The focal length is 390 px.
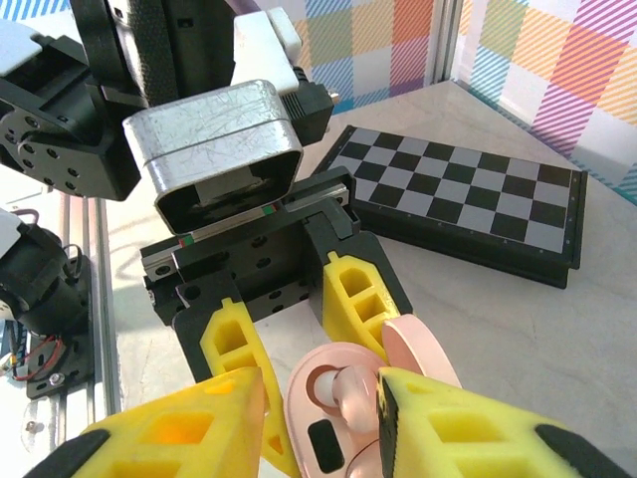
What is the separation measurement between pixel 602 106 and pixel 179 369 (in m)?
0.673

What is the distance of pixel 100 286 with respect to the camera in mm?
530

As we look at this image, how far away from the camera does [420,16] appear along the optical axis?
758mm

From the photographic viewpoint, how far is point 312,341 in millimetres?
449

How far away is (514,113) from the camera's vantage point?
710mm

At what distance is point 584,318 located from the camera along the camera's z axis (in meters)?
0.437

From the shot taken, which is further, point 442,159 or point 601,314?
point 442,159

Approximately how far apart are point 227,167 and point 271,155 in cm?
1.2

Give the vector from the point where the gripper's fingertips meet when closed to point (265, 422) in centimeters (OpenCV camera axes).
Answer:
(-1.8, 2.6, 3.8)

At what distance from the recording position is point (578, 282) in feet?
1.533

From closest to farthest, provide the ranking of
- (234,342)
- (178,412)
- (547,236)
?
(178,412) → (234,342) → (547,236)

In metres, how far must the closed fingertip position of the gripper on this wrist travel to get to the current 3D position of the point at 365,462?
0.047

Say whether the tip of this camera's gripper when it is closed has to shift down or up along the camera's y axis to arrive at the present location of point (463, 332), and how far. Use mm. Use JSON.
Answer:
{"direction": "down", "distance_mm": 68}

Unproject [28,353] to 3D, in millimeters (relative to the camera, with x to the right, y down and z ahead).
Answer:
(-340, 134, 461)

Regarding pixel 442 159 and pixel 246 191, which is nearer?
pixel 246 191

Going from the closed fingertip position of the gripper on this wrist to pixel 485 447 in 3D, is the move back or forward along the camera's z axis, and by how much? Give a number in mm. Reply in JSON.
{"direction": "back", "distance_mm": 35}

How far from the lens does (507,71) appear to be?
2.278 feet

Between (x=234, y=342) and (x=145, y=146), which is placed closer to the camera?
(x=145, y=146)

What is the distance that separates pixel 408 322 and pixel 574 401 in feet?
1.223

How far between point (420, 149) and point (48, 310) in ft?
1.756

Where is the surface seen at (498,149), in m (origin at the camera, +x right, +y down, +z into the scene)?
(0.306, -0.150, 0.646)

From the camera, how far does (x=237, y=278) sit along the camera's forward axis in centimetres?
16.7

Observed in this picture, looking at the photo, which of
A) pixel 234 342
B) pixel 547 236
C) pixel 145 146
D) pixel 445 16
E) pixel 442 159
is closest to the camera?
pixel 145 146

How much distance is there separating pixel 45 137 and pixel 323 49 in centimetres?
62.2

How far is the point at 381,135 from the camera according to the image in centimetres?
62.8

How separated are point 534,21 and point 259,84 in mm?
698

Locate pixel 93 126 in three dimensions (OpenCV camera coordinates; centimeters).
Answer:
(-11.8, -6.1, 20.8)
